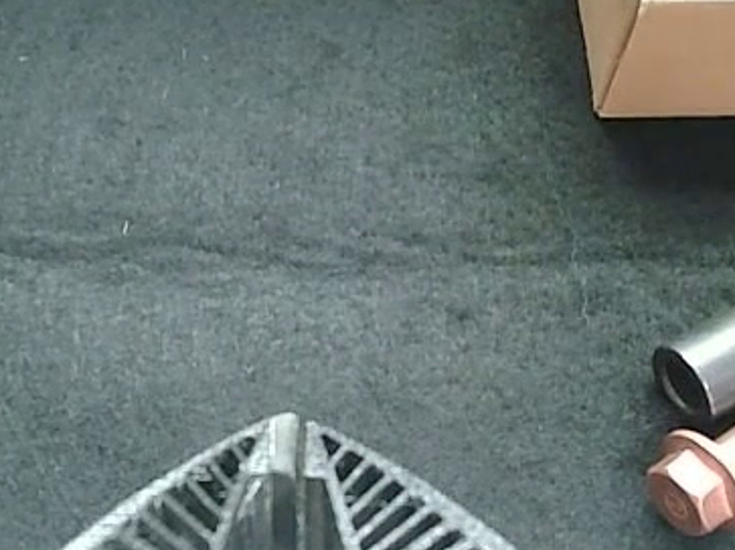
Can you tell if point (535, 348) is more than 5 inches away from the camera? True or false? true
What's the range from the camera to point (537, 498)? approximately 6.6 inches
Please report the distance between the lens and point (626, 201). approximately 7.8 inches
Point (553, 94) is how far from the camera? approximately 8.3 inches
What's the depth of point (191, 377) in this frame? approximately 7.0 inches
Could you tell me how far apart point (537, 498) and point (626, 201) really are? approximately 2.7 inches
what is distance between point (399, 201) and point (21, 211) approximately 3.2 inches
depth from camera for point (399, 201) approximately 7.8 inches
